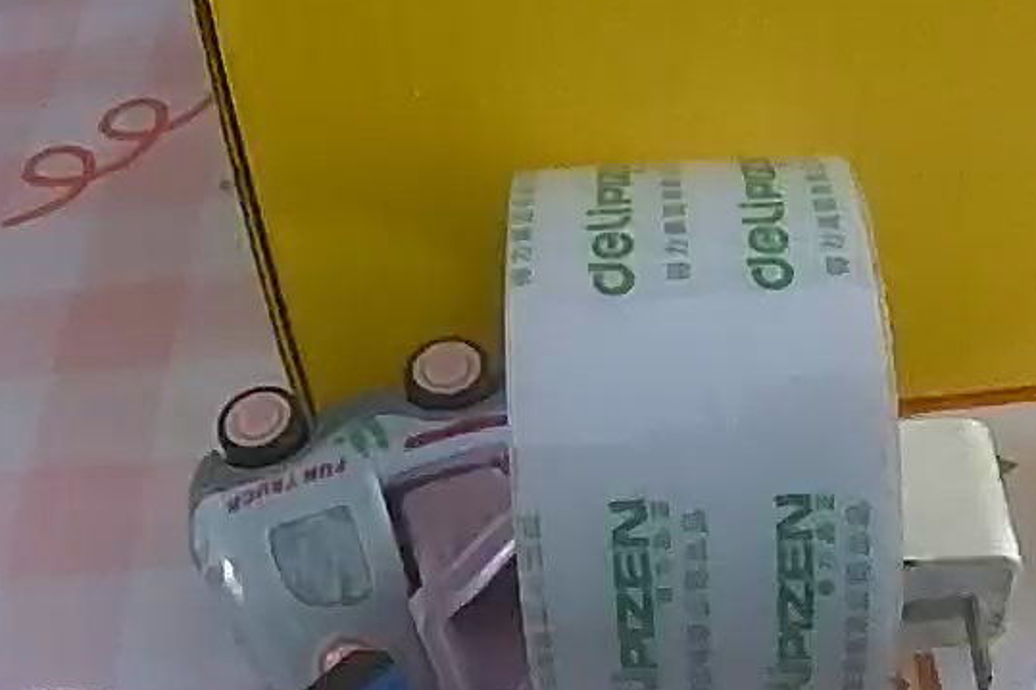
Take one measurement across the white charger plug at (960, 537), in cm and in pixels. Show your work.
Real span: about 3.6 cm
Edges: (959, 419), (962, 646)
Apparent span = sqrt((962 - 959)^2 + (646 - 419)^2) = 227 px
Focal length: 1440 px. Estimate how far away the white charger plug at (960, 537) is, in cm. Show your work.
Distance = focal length * real span / apparent span = 1440 * 3.6 / 227 = 22.8 cm
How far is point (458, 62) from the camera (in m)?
0.20
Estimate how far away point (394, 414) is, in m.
0.21
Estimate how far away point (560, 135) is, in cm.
21.0
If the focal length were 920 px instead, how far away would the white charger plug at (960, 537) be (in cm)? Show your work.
Distance = focal length * real span / apparent span = 920 * 3.6 / 227 = 14.6 cm
